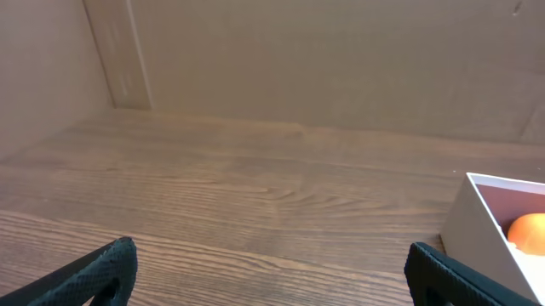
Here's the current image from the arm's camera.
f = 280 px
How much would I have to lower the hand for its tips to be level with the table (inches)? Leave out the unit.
7.0

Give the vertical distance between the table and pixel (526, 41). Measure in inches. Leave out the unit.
7.6

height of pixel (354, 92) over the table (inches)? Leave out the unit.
3.2

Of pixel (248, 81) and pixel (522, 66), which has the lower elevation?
pixel (248, 81)

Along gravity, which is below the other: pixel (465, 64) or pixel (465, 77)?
pixel (465, 77)

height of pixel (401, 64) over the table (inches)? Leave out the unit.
5.6

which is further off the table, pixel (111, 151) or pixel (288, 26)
pixel (288, 26)

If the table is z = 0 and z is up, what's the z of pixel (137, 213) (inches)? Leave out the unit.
0.0

